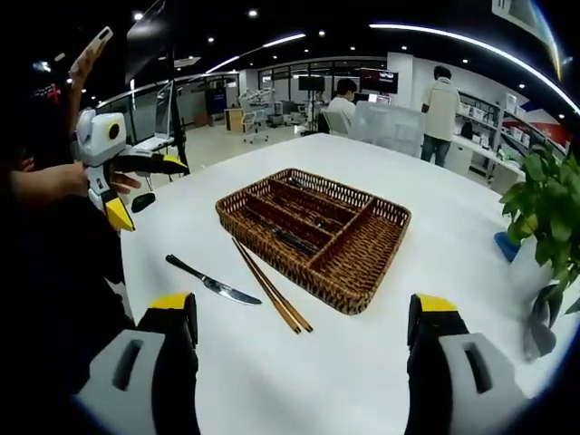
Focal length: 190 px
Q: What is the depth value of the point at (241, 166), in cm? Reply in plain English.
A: The point at (241, 166) has a depth from the camera of 70.1 cm.
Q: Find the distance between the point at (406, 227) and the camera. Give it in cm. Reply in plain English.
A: The depth of the point at (406, 227) is 31.9 cm.
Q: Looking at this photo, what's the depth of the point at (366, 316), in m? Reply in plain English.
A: Seen from the camera, the point at (366, 316) lies at a depth of 0.235 m.
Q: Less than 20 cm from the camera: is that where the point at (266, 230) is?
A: no
